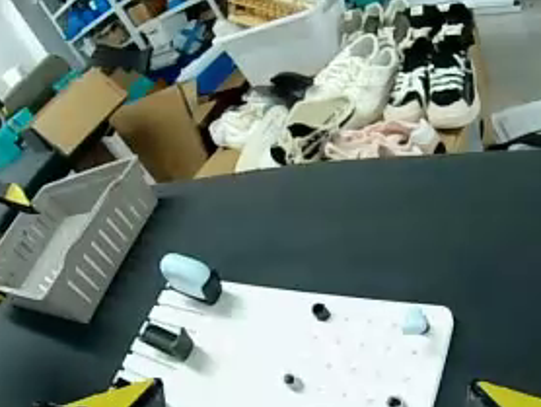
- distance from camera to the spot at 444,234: 32.0 cm.
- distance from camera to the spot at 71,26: 427.3 cm.
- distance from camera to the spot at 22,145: 197.5 cm.
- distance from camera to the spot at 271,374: 29.4 cm.
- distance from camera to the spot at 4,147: 198.6 cm.
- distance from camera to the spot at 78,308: 47.0 cm.
